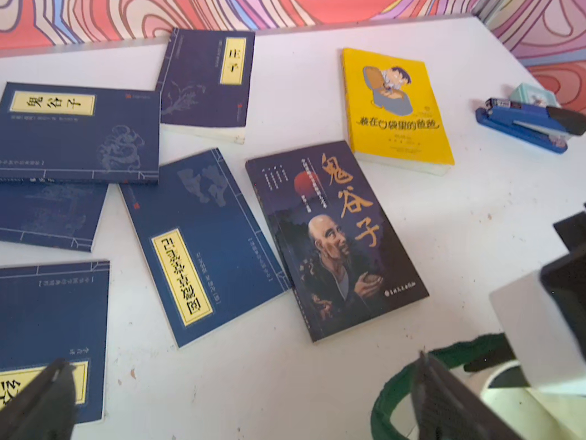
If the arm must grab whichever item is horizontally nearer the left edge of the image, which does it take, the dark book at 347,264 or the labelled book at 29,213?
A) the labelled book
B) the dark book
A
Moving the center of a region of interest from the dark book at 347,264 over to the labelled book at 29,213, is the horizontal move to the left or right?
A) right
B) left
B
